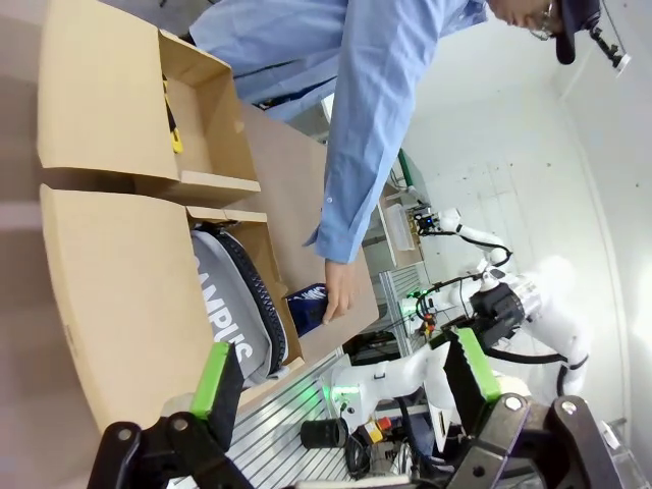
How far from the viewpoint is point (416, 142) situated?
3559 mm

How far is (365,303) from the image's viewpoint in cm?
112.6

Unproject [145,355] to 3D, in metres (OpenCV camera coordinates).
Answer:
(-0.156, 0.090, 0.284)

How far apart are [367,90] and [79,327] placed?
494 mm

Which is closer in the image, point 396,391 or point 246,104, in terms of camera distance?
point 246,104

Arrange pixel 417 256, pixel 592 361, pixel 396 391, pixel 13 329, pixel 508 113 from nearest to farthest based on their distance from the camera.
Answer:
1. pixel 13 329
2. pixel 396 391
3. pixel 417 256
4. pixel 592 361
5. pixel 508 113

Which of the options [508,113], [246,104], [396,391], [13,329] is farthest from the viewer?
[508,113]

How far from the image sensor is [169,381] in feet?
0.979

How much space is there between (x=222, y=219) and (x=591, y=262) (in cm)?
344.0

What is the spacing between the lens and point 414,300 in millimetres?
2232

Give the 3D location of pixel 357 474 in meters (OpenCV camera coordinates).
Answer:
(0.099, 0.716, 1.030)

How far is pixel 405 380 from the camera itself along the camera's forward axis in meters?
0.987

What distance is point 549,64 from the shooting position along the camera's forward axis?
2.685 metres

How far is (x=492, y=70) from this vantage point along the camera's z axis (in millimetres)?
2794

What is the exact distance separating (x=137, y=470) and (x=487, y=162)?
3.692 metres

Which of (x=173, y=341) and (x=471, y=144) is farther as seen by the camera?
(x=471, y=144)

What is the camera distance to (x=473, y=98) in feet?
10.570

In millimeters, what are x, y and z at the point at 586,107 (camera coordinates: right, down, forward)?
(2358, -1291, 2585)

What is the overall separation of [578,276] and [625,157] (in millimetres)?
1162

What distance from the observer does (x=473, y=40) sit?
7.804 feet

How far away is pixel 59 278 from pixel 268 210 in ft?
1.798

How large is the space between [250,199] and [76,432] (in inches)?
20.20

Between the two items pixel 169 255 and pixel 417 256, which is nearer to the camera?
pixel 169 255
